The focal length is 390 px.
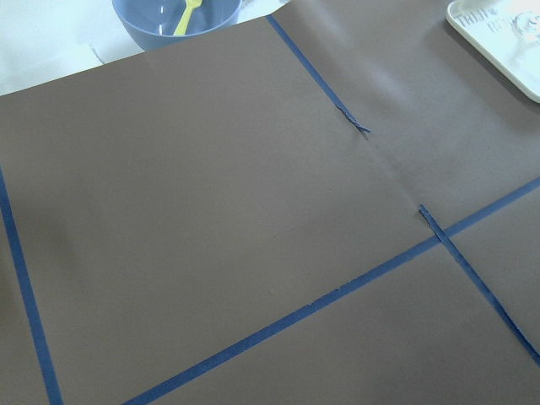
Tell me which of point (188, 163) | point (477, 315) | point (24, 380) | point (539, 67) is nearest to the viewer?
point (24, 380)

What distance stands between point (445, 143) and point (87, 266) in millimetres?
433

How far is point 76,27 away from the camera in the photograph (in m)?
0.681

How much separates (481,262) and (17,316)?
1.511 ft

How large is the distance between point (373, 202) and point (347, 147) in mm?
79

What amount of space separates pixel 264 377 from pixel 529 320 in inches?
10.54

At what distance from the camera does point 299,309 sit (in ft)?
1.245

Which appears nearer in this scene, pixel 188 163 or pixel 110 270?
pixel 110 270

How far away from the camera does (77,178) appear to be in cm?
43.3

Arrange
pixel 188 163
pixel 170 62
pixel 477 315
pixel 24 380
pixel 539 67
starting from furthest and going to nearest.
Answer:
pixel 539 67 → pixel 170 62 → pixel 188 163 → pixel 477 315 → pixel 24 380

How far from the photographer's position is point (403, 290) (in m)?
0.394

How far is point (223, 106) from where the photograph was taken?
19.44 inches

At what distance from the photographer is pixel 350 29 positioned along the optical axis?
57.6 centimetres

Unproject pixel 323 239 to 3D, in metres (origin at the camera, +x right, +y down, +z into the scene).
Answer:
(0.056, 0.036, 0.416)

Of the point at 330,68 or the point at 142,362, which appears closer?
the point at 142,362

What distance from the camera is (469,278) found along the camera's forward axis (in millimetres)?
404

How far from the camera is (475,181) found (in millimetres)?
462

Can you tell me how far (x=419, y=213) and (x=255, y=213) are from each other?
0.183m

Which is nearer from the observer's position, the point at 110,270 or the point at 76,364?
the point at 76,364

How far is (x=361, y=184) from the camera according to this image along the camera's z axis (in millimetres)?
451

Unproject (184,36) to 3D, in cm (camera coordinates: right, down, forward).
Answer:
(-12.0, -23.4, 54.6)

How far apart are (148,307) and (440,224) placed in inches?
12.51

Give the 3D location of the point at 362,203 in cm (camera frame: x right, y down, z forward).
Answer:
(10.3, -0.1, 43.9)
